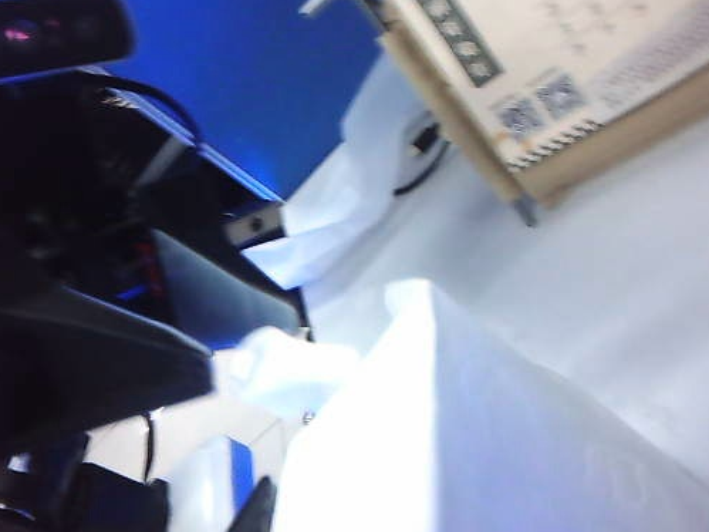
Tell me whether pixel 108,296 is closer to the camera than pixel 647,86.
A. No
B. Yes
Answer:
B
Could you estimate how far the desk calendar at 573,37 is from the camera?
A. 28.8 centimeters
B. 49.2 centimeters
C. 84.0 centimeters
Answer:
A
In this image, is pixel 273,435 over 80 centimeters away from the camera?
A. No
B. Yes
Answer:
A
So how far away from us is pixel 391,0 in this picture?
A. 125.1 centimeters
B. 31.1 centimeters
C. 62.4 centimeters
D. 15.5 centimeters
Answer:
B
